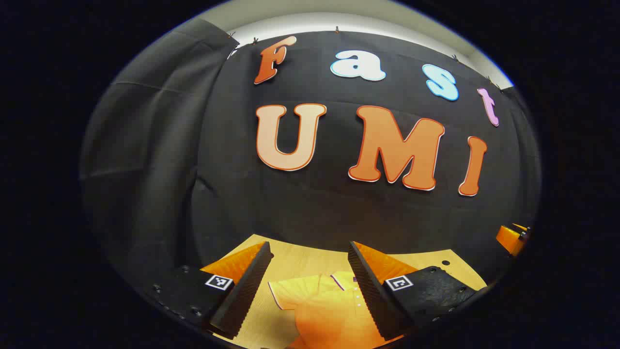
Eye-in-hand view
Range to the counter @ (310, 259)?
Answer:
Around 55 cm.
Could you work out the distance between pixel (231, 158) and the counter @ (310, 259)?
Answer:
Around 61 cm.
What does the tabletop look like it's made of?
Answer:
Light-coloured wood
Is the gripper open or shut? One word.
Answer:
Open
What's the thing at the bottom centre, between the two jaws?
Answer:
It's a yellow-orange garment that looks like a shirt.
